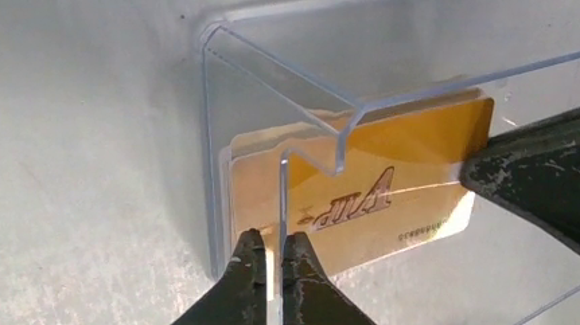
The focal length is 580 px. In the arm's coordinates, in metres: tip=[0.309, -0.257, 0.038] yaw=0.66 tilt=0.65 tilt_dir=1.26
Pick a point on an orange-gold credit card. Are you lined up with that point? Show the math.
Orange-gold credit card: pixel (389, 206)
Spot straight below the gripper: (251, 216)
Gap right in the image: about 0.045 m
Gap up in the image: about -0.009 m
Image right, in the arm's axes = (cos(yaw), sin(yaw)) = (cos(0.66), sin(0.66)) = (0.790, 0.613)
Image up, in the arm's axes = (-sin(yaw), cos(yaw)) = (-0.613, 0.790)
Move = gap right * image right + gap up * image up = 0.045 * (0.790, 0.613) + (-0.009) * (-0.613, 0.790) = (0.041, 0.020) m
Target = tip + move = (0.309, -0.257) + (0.041, 0.020) = (0.350, -0.237) m
Length of the move = sqrt(0.041^2 + 0.020^2) = 0.046 m
Lined up (within 0.02 m)? 0.046 >= 0.02, so no
